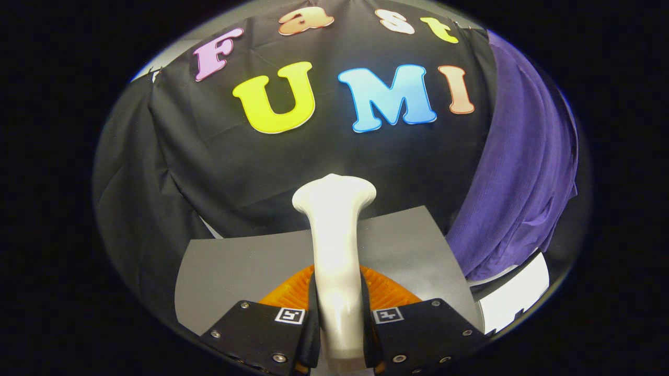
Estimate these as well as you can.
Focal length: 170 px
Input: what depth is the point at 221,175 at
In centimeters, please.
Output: It's 57.8 cm away.
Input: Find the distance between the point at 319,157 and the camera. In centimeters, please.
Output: Depth: 66.7 cm.
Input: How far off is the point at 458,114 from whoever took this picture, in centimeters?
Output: The camera is 56.3 cm from the point at 458,114.
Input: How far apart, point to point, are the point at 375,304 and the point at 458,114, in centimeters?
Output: Around 87.5 cm.
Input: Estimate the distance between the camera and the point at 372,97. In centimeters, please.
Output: About 53.8 cm.
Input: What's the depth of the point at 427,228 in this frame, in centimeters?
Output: The point at 427,228 sits about 22.7 cm away.
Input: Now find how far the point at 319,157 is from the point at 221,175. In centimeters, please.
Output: Approximately 41.7 cm.
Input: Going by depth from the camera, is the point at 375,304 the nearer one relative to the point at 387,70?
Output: Yep.
